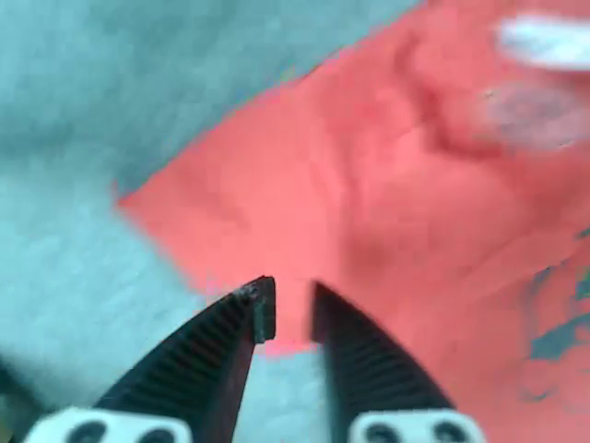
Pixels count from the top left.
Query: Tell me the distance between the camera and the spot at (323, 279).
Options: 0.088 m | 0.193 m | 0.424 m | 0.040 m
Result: 0.193 m
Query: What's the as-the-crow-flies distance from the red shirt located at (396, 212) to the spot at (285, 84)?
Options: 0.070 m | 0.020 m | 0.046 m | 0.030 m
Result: 0.070 m
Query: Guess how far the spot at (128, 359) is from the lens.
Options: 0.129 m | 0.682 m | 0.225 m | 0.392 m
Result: 0.225 m
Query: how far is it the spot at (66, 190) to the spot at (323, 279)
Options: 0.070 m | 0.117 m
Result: 0.117 m
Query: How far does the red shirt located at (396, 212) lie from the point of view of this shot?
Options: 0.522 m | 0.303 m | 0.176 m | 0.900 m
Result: 0.176 m
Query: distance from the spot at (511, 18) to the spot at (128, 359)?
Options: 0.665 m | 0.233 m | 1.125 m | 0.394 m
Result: 0.233 m
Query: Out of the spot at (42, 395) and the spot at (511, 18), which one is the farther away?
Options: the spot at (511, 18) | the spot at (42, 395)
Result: the spot at (42, 395)
